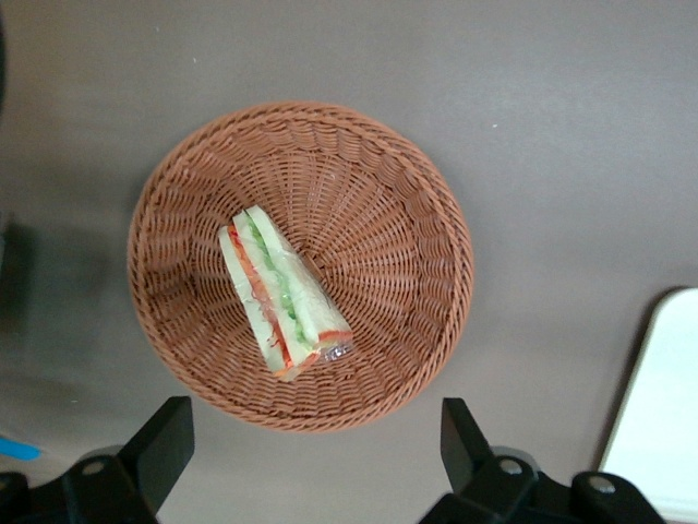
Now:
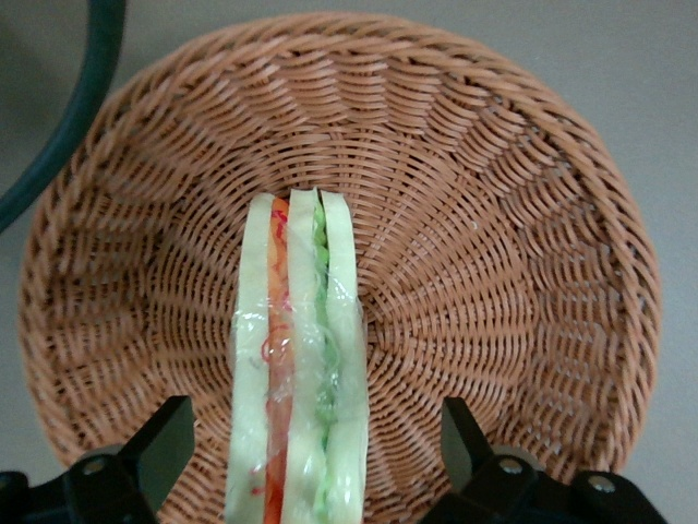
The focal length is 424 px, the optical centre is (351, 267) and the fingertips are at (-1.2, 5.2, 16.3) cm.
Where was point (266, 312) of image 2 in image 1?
[247, 279]
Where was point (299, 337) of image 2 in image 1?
[264, 281]
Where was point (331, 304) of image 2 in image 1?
[273, 258]
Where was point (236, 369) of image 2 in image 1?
[244, 308]
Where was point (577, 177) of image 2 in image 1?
[395, 158]
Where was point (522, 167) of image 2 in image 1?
[373, 157]
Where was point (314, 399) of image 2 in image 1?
[281, 301]
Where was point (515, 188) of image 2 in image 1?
[377, 167]
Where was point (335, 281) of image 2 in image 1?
[270, 247]
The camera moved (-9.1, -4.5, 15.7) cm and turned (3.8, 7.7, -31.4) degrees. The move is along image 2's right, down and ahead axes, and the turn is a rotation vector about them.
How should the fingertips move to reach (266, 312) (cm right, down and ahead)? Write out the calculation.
Match in image 1: (247, 279)
Lens distortion: small
With the camera's turn undone = (247, 279) rotated by (-3.8, -7.7, 31.4) degrees = (189, 233)
Shift in y = 233 − 312 = -79 px
Pixels from centre = 233 − 267 = -34 px
Depth = (focal length × move down − pixels from centre × move ahead) / shift = (424 × (-4.5) − (-34) × 15.7) / (-79) = (-1908 − (-533.8)) / (-79) = -1374.2 / (-79) = 17.4 cm
Right of the camera = (x − centre x) × depth / focal length = (266 − 351) × 17.4 / 424 = -3.5 cm
Down from the camera = (y − centre y) × depth / focal length = (312 − 267) × 17.4 / 424 = 1.8 cm
From the fingertips = (right, down, depth) − fingertips = (-3.5, 1.8, 17.4) − (-1.2, 5.2, 16.3) = (-2.3, -3.4, 1.1) cm
Between the fingers? no
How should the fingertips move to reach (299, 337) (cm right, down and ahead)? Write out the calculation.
Match in image 1: (264, 281)
Lens distortion: small
With the camera's turn undone = (264, 281) rotated by (-3.8, -7.7, 31.4) degrees = (203, 244)
Shift in x = 203 − 299 = -96 px
Pixels from centre = 203 − 351 = -148 px
Depth = (focal length × move right − pixels from centre × move ahead) / shift = (424 × (-9.1) − (-148) × 15.7) / (-96) = (-3858.4 − (-2323.6)) / (-96) = -1534.8 / (-96) = 16.0 cm
Right of the camera = (x − centre x) × depth / focal length = (299 − 351) × 16.0 / 424 = -2.0 cm
Down from the camera = (y − centre y) × depth / focal length = (337 − 267) × 16.0 / 424 = 2.6 cm
From the fingertips = (right, down, depth) − fingertips = (-2.0, 2.6, 16.0) − (-1.2, 5.2, 16.3) = (-0.8, -2.6, -0.3) cm
Between the fingers? no
